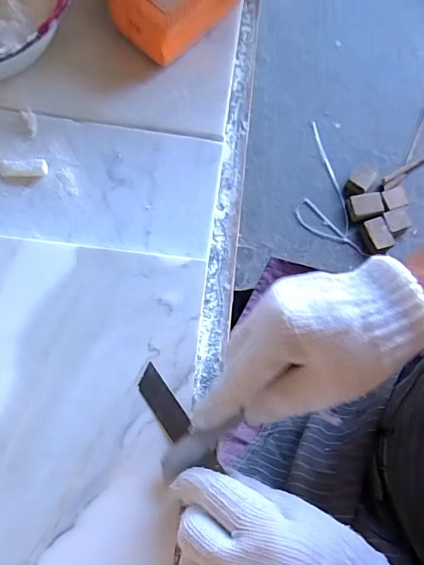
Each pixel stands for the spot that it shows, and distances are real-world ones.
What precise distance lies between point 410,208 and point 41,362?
118.8cm

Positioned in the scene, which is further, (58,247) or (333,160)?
(333,160)

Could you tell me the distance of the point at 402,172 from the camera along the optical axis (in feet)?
4.197

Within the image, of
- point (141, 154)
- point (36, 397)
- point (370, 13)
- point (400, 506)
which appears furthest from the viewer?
point (370, 13)

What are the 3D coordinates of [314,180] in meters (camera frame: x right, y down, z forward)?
(0.274, -0.250, 1.284)

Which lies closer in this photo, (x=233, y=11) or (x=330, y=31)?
(x=233, y=11)

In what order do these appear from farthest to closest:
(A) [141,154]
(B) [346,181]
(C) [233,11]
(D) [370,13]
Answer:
(D) [370,13] > (B) [346,181] > (C) [233,11] > (A) [141,154]

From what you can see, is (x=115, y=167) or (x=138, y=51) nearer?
(x=115, y=167)

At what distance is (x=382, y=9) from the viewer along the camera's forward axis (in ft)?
4.665

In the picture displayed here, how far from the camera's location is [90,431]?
0.264 meters

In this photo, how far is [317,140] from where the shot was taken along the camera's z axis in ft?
4.360

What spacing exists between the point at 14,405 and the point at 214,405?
0.438ft

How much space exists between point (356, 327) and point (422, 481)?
15.4 centimetres

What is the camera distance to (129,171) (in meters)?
0.355

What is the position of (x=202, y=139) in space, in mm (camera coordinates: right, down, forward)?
(-9, -103, 371)

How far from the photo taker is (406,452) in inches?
12.07

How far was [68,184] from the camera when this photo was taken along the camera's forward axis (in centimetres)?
34.9

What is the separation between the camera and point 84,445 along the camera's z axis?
26.0cm

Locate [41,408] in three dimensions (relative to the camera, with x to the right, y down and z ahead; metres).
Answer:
(-0.114, 0.085, 0.267)

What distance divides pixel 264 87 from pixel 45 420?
1338mm

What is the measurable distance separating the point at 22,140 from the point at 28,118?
0.059 feet

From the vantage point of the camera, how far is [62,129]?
0.367 metres

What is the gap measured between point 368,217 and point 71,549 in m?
1.156
